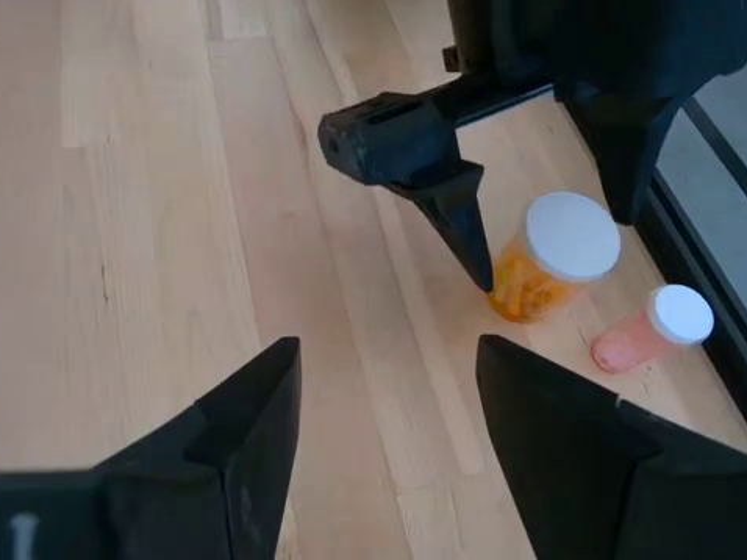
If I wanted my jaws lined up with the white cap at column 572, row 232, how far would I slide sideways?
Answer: 89 millimetres to the right
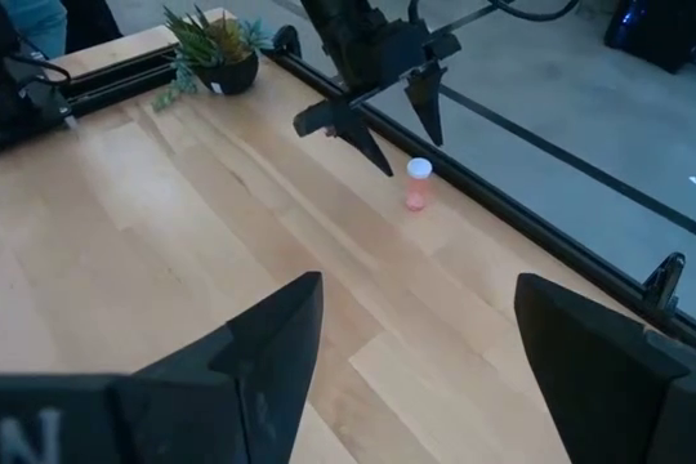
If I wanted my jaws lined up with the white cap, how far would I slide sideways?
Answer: 33 millimetres to the right
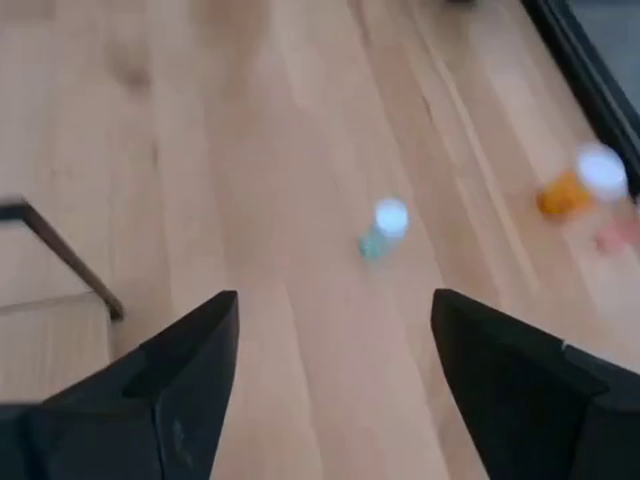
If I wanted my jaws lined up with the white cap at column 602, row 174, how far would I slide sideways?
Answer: 255 millimetres to the right
